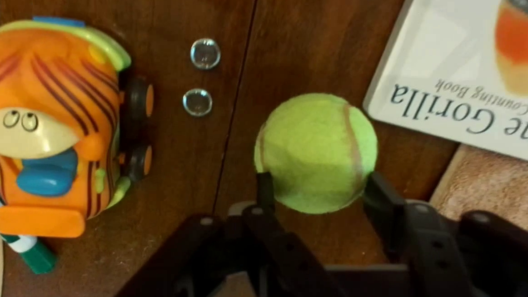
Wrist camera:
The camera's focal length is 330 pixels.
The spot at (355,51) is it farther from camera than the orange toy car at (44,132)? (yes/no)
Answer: yes
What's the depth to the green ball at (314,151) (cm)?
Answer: 14.9 cm
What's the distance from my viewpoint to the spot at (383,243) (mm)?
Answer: 144 mm
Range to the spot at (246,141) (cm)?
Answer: 24.5 cm
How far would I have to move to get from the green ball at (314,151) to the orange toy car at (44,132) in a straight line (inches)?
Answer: 5.2 in
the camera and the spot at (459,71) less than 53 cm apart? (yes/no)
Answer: yes
